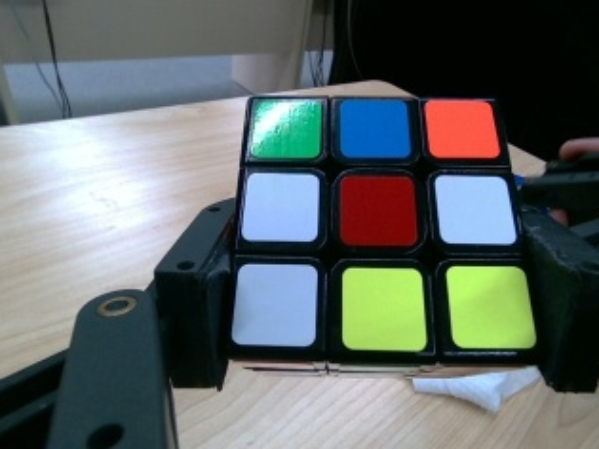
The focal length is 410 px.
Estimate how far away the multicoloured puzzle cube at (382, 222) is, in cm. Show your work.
True span ≈ 6.0 cm
Edges: (380, 370), (384, 98)
Span in the image = √((384 - 380)² + (370 - 98)²) = 272 px
Distance = focal length · true span / span in the image = 410 · 6.0 / 272 = 9.0 cm
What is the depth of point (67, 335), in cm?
22.5
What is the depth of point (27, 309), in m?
0.23
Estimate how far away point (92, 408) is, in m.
0.05
